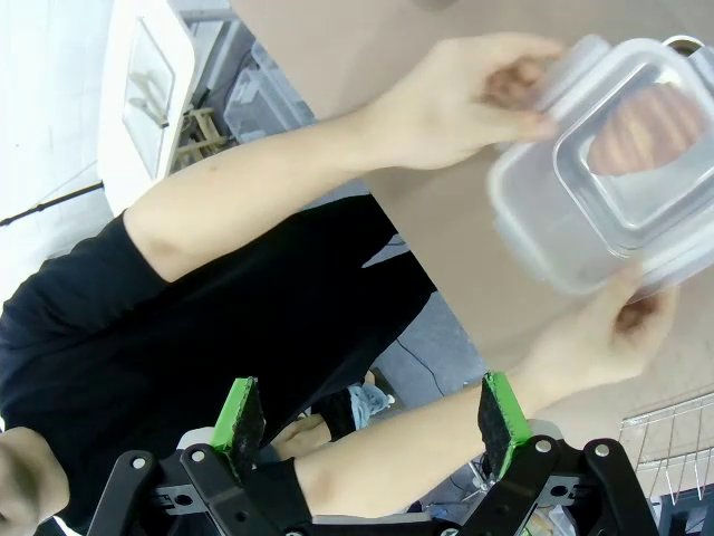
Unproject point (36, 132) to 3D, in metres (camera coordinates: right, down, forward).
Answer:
(-1.484, -0.643, 1.363)

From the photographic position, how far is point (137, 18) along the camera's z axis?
808 mm

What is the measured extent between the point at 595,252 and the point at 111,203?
1.77 meters

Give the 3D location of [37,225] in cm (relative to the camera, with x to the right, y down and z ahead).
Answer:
(-190.9, -27.6, 186.4)

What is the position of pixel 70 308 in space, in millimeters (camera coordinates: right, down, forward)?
(-299, 39, 347)

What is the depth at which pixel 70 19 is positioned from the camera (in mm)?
1061

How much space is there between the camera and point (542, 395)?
10.30 inches

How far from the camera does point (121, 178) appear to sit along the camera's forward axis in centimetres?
129.0

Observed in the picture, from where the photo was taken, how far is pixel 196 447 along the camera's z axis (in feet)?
0.31

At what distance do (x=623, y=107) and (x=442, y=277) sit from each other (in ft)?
1.03

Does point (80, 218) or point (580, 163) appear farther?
point (80, 218)

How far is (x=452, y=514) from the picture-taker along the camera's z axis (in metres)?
2.16

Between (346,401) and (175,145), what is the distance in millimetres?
1472

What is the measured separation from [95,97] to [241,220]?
5.848 feet

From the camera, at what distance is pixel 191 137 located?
7.303 feet

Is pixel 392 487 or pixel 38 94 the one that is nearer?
pixel 392 487

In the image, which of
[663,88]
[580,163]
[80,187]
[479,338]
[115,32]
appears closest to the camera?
[663,88]

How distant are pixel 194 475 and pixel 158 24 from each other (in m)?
1.01

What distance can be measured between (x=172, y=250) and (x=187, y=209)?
48mm

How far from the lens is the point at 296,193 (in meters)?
0.31

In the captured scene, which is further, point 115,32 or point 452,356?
point 452,356

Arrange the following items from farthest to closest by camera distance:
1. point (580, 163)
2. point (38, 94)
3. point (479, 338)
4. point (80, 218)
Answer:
1. point (80, 218)
2. point (38, 94)
3. point (479, 338)
4. point (580, 163)

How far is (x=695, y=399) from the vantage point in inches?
12.95
